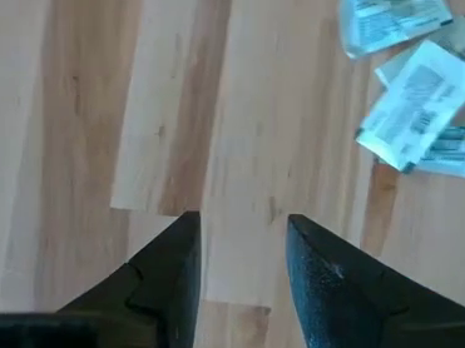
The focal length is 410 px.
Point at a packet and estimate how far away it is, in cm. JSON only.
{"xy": [436, 84], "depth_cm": 20.4}
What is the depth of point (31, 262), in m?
0.189
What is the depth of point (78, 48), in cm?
19.3
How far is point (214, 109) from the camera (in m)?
0.202
